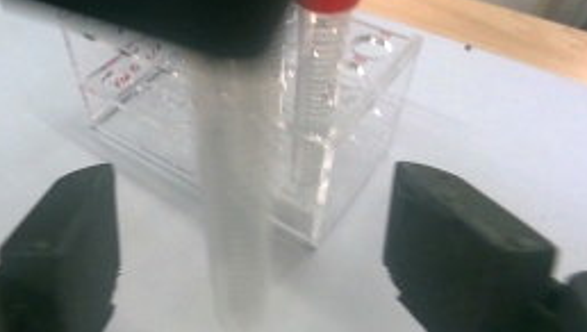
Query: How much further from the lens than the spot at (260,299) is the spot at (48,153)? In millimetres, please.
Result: 53
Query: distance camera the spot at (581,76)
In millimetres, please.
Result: 381
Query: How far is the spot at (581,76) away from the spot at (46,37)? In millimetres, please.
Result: 379
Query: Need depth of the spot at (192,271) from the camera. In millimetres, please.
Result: 225
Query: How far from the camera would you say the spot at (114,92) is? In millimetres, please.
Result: 258
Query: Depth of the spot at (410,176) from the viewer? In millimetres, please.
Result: 104
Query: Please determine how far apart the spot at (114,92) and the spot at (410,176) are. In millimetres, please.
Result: 199
